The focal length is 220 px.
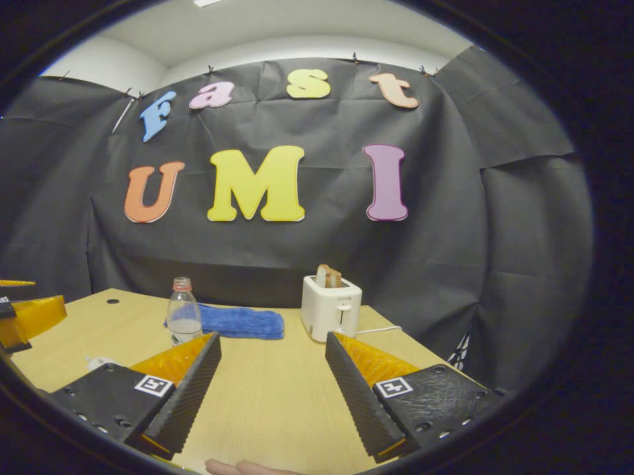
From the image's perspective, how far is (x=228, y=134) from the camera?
0.732m

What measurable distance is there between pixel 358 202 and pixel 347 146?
0.241m

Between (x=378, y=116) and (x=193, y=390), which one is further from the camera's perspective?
(x=378, y=116)

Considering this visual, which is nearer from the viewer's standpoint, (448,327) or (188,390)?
(188,390)

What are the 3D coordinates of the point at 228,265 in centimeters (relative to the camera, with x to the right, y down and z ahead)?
(-31.5, 11.5, 70.7)

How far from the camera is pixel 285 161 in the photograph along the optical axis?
71.6 centimetres

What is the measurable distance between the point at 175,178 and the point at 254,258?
0.538 metres

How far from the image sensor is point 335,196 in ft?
2.291

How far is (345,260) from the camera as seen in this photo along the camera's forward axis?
718mm

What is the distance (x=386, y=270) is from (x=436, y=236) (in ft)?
0.754

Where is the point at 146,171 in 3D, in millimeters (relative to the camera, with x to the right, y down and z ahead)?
(-793, -380, 733)

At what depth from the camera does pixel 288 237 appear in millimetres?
713

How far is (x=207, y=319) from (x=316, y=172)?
25.11 inches

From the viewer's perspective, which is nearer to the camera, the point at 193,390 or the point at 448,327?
the point at 193,390

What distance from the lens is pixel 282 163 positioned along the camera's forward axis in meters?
0.716

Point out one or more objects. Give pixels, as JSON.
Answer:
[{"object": "clear plastic water bottle", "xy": [183, 311]}]

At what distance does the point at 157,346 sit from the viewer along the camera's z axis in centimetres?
34.1

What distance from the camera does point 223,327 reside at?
47.3 cm
